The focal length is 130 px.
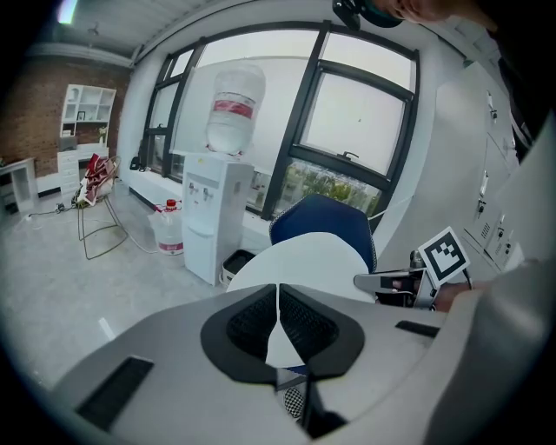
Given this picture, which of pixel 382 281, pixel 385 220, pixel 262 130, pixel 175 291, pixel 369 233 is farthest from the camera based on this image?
pixel 262 130

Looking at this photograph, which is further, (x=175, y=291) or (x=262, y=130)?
(x=262, y=130)

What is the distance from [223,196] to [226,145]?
10.93 inches

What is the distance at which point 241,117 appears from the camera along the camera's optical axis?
0.542 meters

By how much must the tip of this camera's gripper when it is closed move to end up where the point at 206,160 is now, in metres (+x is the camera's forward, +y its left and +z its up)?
(0.450, 0.359, 0.342)

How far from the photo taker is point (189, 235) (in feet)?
2.468

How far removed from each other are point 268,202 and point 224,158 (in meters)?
0.653

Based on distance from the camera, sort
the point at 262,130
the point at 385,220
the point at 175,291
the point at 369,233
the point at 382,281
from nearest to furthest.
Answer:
the point at 382,281
the point at 369,233
the point at 175,291
the point at 385,220
the point at 262,130

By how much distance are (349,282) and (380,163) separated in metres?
1.148

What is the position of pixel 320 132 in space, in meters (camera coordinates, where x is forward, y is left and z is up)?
(0.970, -0.349, 0.739)

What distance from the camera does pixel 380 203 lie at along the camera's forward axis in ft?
3.204

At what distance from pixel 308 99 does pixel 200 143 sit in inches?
51.47

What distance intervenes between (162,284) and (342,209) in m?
1.259

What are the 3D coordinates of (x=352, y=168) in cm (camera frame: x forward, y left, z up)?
(95.8, -60.1, 42.3)

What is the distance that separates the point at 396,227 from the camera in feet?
2.369

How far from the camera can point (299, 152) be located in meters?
1.032

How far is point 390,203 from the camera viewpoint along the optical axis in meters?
0.881

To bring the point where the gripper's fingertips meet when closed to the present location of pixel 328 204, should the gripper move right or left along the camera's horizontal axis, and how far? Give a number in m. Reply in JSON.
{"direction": "right", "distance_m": 0.211}

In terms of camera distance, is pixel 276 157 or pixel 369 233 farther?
pixel 276 157

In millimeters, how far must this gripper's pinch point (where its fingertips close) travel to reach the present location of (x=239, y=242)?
970

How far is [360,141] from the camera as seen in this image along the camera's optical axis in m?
0.894

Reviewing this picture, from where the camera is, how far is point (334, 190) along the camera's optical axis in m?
1.132

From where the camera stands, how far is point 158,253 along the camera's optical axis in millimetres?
871

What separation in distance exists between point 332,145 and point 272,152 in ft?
1.758

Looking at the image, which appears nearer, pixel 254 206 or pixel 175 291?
pixel 175 291

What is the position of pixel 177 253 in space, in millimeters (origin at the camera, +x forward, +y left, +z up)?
(822, 750, -250)

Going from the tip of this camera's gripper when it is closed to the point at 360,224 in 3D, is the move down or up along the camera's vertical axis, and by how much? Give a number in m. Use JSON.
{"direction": "up", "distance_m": 0.032}
